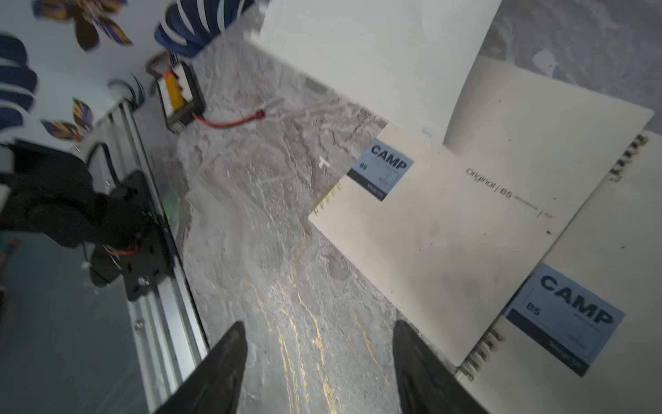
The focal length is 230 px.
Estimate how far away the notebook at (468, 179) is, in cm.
23.9
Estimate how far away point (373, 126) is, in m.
0.30
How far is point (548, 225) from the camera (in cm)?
21.0
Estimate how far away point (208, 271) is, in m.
0.31
